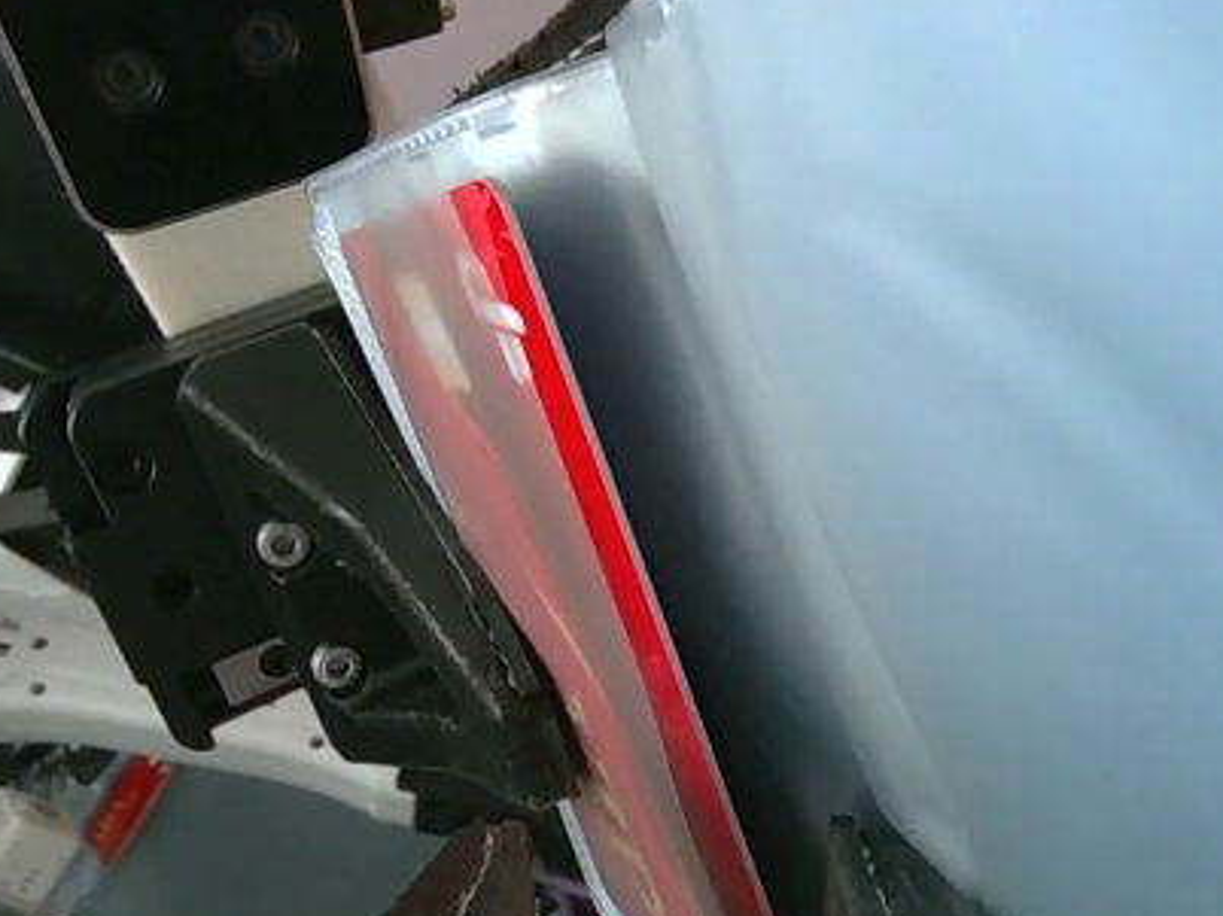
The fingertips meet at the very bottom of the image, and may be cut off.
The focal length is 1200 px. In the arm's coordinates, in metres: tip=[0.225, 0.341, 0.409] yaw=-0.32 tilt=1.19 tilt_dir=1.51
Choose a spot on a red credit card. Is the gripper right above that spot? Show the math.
Red credit card: pixel (460, 281)
Going straight down, the gripper lands at: (680, 887)
Gap right in the image ≈ 0.005 m (as if seen from straight overhead; perspective puts the point's pixel left of the landing spot)
Gap up in the image ≈ 0.032 m
Image right, in the arm's axes = (cos(yaw), sin(yaw)) = (cos(-0.32), sin(-0.32)) = (0.949, -0.315)
Image up, in the arm's axes = (-sin(yaw), cos(yaw)) = (0.315, 0.949)
Move = gap right × image right + gap up × image up = 0.005 × (0.949, -0.315) + 0.032 × (0.315, 0.949) = (0.015, 0.029) m
Target = tip + move = (0.225, 0.341) + (0.015, 0.029) = (0.240, 0.370) m
Distance to move = √(0.015² + 0.029²) = 0.033 m
Lined up (within 0.02 m)? 0.033 ≥ 0.02, so no
